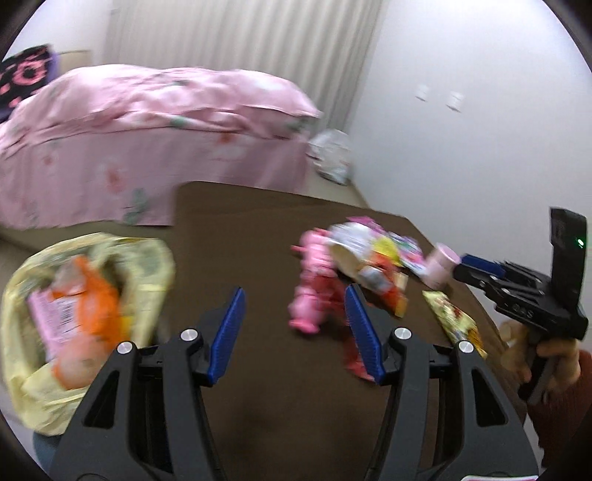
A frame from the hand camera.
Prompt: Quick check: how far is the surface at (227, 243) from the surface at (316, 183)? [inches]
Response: 60.9

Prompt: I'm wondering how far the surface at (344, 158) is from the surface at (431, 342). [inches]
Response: 69.1

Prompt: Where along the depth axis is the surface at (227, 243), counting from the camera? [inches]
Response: 10.7

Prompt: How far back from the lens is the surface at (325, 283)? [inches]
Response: 8.2

